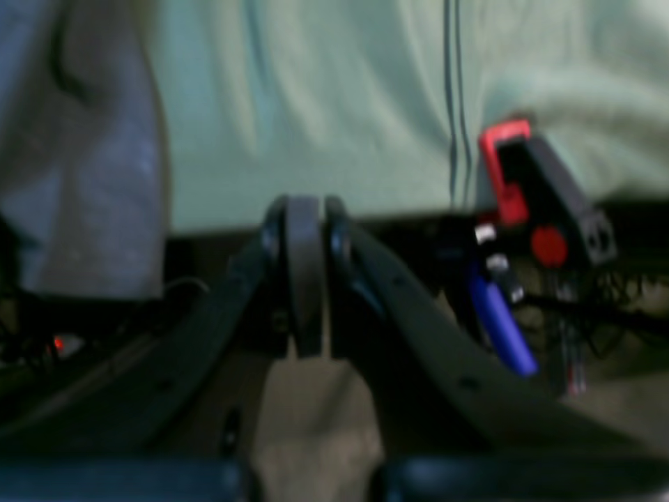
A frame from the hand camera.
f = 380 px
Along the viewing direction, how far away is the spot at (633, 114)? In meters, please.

Its depth is about 0.240 m.

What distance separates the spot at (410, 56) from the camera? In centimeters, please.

Roughly 21.7 cm from the viewpoint.

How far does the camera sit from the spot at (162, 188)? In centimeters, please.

Around 19.2 cm.

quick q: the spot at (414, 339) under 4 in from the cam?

Yes.

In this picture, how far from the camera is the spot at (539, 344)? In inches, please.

Close to 42.5 in.

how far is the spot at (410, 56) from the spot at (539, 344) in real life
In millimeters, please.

approx 1074 mm

